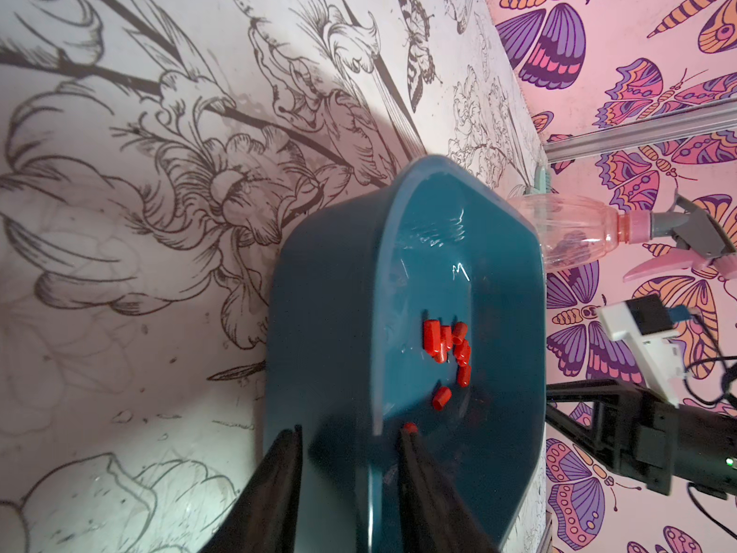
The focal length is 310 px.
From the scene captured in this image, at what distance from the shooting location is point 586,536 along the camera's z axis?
2.103 ft

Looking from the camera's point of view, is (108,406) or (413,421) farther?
(413,421)

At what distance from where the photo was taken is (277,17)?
0.14 metres

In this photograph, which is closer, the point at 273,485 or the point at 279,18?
the point at 273,485

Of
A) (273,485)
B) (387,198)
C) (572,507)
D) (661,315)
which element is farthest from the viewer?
(572,507)

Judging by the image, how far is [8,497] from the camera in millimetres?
72

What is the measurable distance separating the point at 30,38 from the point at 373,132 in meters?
0.15

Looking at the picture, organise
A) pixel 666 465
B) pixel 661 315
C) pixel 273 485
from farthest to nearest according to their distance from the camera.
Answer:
1. pixel 661 315
2. pixel 666 465
3. pixel 273 485

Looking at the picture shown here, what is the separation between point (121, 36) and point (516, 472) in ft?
1.01

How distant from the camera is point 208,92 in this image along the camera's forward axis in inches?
4.39

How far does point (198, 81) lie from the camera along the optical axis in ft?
0.36

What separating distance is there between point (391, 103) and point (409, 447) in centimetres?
19.4

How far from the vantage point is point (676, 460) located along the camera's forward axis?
265 mm

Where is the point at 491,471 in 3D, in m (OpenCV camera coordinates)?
(0.088, 0.131, 0.234)

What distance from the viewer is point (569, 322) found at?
691mm

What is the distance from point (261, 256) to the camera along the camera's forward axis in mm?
129

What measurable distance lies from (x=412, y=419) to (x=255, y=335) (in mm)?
129

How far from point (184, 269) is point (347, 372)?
66mm

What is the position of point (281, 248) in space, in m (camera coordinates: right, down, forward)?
(-0.039, -0.012, 0.137)

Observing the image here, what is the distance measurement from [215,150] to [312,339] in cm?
7.5

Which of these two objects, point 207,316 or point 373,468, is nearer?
point 373,468

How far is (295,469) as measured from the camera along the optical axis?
0.253 feet

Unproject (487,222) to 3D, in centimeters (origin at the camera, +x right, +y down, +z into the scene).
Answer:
(7.3, -3.2, 20.1)
